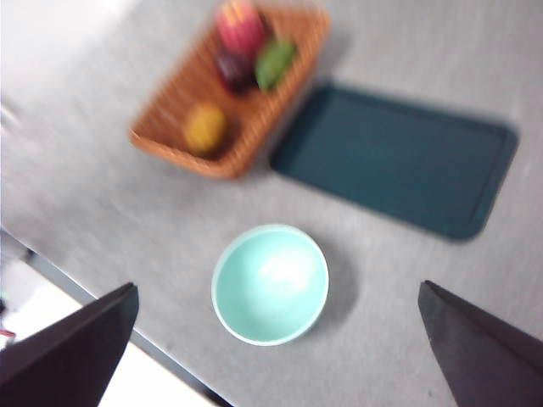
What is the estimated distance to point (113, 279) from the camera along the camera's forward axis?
49.0 cm

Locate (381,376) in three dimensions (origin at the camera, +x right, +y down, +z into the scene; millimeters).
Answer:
(96, 164, 360)

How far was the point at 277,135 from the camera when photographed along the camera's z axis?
1.760ft

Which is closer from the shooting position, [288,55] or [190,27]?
[288,55]

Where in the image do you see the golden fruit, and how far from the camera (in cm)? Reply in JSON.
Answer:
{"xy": [206, 127], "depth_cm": 50.8}

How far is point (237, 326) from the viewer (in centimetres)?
37.4

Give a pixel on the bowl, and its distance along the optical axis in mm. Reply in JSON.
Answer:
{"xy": [269, 284], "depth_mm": 427}

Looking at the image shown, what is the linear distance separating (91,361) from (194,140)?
44.1cm

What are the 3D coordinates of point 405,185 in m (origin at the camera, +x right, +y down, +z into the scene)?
(0.147, -0.020, 0.445)

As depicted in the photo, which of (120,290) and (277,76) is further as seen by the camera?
(277,76)

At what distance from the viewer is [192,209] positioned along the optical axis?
0.514m

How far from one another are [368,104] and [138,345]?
41.7cm

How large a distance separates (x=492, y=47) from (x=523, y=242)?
0.283 metres

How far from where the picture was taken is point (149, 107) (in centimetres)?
53.7

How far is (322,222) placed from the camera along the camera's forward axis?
45.4 cm

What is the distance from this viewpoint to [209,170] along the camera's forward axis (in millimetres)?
461

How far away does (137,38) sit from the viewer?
0.743 metres

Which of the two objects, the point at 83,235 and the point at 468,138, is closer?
the point at 468,138

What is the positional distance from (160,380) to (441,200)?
36.3 cm
